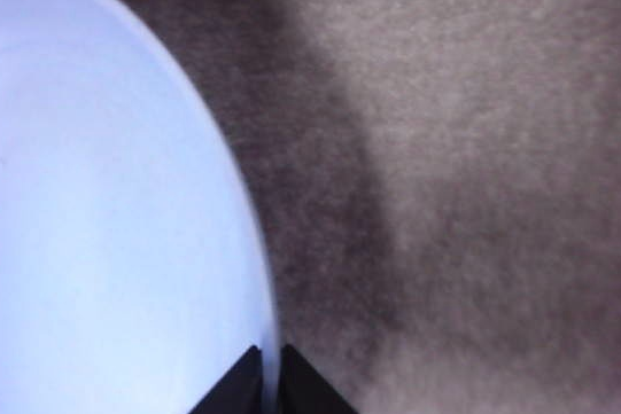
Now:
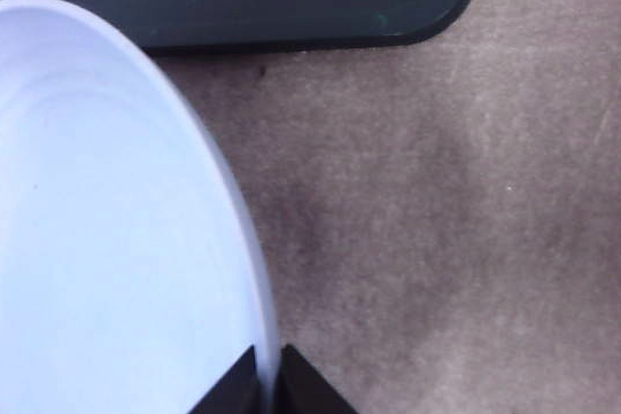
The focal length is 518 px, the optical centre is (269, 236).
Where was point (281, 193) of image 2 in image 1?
[262, 181]
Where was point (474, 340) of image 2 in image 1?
out of view
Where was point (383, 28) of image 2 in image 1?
out of view
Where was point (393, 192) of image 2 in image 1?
[431, 193]
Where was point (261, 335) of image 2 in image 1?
moved
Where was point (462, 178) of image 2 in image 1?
[546, 180]
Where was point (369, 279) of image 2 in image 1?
[388, 321]
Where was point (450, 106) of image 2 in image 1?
[536, 57]
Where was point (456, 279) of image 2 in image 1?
[524, 337]
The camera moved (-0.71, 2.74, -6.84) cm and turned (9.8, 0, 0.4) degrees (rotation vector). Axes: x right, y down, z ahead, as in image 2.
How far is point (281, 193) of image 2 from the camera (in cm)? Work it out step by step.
Same point in image 1: (262, 181)
Lens distortion: small
Without the rotation = (262, 181) rotated by (-9.8, 0, -0.4) degrees = (262, 270)
Disparity in y = 270 − 193 = 77 px
Pixels from centre = 270 − 236 = 34 px
Depth = (focal length × move down − pixels from centre × move ahead) / disparity = (518 × 2.74 − 34 × (-6.84)) / 77 = (1419.32 − (-232.56)) / 77 = 1651.88 / 77 = 21.5 cm
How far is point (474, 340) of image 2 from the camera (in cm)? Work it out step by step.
Same point in image 1: out of view, so can't triangulate
Estimated depth ≈ 17.7 cm
